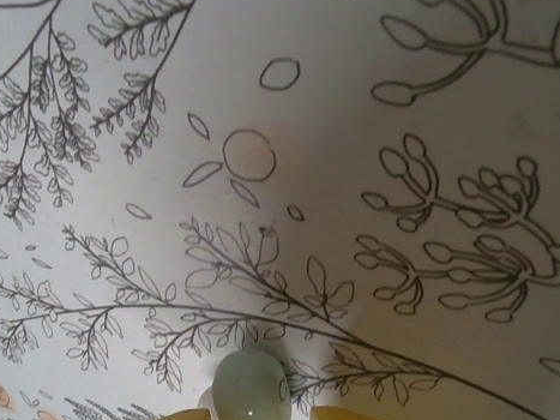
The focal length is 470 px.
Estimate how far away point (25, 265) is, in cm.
11.6
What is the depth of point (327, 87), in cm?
6.4
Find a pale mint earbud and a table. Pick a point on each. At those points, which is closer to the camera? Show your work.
Pale mint earbud: pixel (250, 397), depth ≈ 9.2 cm
Table: pixel (444, 143), depth ≈ 6.2 cm
Compare the depths: 6.2 < 9.2
Closer: table
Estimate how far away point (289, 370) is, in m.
0.097
